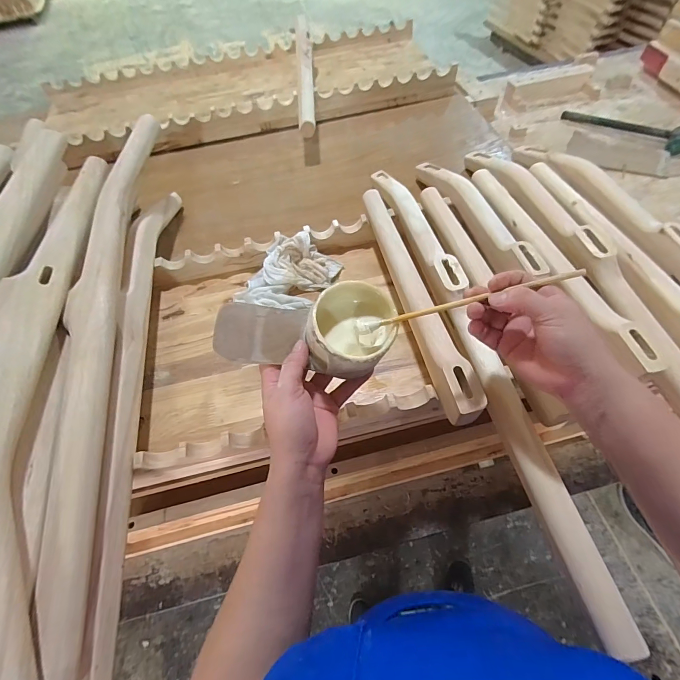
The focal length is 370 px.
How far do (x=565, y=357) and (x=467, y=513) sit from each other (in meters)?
0.39

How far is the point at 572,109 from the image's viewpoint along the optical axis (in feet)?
3.63

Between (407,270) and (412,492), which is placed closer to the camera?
(407,270)

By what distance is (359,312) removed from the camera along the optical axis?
0.36 meters

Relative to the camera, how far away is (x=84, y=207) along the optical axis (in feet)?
1.90

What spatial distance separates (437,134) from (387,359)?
2.125 ft

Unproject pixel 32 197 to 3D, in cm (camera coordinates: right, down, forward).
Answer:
(-43.7, -20.2, 51.9)

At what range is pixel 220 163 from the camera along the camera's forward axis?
0.88m

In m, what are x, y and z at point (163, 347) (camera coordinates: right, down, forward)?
(-0.272, 0.012, 0.563)

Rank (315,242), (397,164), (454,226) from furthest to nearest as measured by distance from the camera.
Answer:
1. (397,164)
2. (315,242)
3. (454,226)

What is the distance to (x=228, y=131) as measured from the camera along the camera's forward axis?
0.90 meters

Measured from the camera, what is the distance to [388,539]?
57.0 cm

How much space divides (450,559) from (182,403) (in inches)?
42.38

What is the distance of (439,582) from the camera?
114.2cm

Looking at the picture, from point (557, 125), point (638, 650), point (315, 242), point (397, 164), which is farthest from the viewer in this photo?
point (557, 125)

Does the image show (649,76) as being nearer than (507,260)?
No

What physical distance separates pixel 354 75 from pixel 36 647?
124.0cm

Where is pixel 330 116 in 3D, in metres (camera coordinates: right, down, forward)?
(-0.024, -0.565, 0.923)

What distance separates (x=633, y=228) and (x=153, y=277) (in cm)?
73.6

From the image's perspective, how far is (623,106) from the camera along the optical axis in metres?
1.13

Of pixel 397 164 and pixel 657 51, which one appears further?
pixel 657 51

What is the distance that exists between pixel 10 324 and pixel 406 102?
96.2 centimetres

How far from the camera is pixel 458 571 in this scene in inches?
45.51
